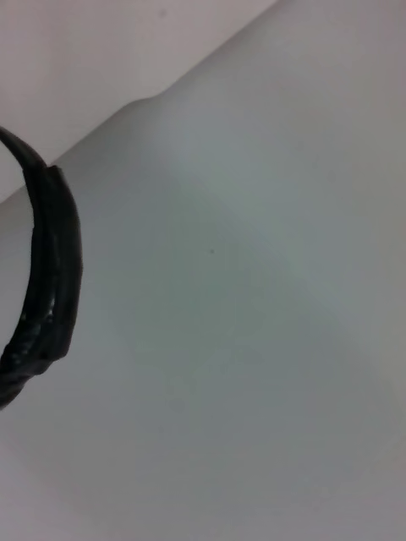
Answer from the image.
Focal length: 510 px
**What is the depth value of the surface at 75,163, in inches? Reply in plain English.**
The surface at 75,163 appears at a camera distance of 20.2 inches.

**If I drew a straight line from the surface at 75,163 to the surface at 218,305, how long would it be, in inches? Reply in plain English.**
The distance of the surface at 75,163 from the surface at 218,305 is about 7.9 inches.

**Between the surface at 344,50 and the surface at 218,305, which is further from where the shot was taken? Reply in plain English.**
Of the surface at 218,305 and the surface at 344,50, the more distant from the viewpoint is the surface at 344,50.

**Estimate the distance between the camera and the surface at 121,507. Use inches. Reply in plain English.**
From the look of it, the surface at 121,507 is 16.4 inches from the camera.

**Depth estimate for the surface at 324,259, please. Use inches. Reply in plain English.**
In camera coordinates, the surface at 324,259 has a depth of 20.3 inches.

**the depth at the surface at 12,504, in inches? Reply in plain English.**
Seen from the camera, the surface at 12,504 lies at a depth of 16.0 inches.

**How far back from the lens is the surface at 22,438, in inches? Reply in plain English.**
In this image, the depth of the surface at 22,438 is roughly 16.8 inches.

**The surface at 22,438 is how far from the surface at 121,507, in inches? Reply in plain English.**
The straight-line distance between the surface at 121,507 and the surface at 22,438 is 3.9 inches.

